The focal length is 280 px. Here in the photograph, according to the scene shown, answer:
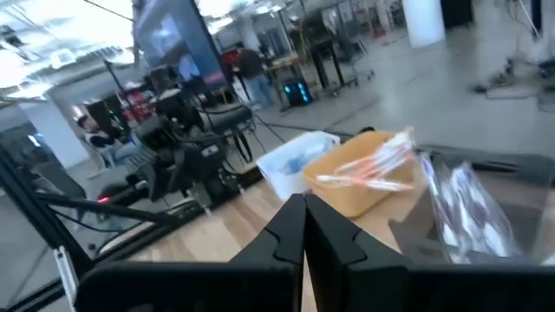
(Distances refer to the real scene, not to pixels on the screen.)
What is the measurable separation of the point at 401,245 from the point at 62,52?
191.60 inches

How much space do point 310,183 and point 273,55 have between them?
4488 millimetres

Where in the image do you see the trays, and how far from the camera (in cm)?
(349,196), 48.7 cm

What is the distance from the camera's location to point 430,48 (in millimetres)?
5231

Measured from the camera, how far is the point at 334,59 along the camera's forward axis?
192.01 inches

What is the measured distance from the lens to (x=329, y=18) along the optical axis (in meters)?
4.730

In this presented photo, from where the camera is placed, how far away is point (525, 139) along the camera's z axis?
1.984 m

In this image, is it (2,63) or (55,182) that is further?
(2,63)

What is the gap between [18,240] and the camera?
12.850 ft

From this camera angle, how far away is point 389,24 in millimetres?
5208

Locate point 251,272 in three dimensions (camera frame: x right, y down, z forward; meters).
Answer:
(-0.003, 0.014, 0.035)

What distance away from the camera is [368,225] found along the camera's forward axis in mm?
481

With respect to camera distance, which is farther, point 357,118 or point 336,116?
point 336,116

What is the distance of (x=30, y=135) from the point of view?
381.7 cm

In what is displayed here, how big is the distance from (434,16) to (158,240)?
588.2 centimetres

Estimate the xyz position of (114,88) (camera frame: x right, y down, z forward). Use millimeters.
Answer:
(-2387, -1000, 4060)

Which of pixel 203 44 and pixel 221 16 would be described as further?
pixel 221 16

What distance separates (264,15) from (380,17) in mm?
2204
